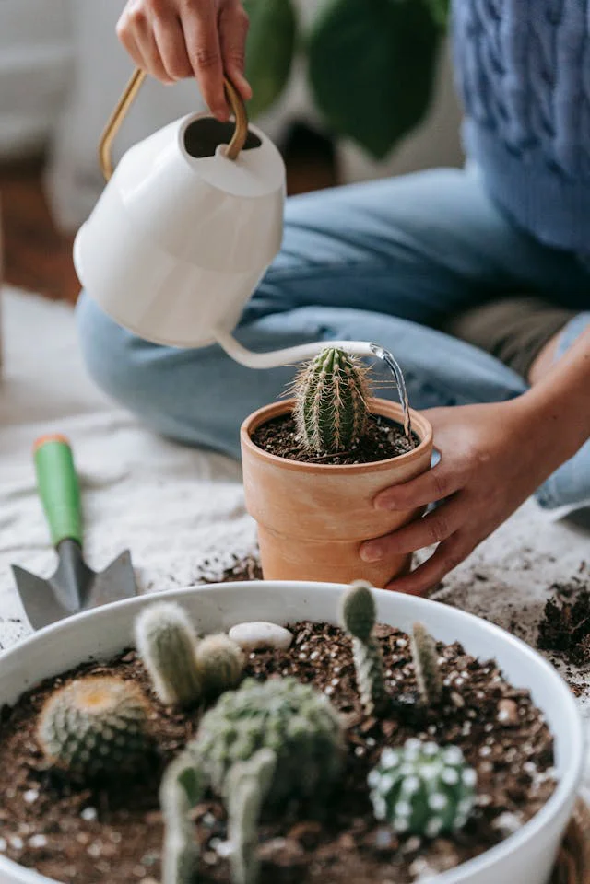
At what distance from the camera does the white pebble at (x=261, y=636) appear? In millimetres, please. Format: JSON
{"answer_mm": 848}
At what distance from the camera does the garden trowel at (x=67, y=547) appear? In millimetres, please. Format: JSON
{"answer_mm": 1096}
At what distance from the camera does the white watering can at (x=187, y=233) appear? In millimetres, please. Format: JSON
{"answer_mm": 999}
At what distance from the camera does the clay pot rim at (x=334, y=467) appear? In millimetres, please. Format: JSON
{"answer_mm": 888}
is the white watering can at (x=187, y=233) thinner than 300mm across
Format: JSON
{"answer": true}
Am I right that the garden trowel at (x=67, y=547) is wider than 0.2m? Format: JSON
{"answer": false}
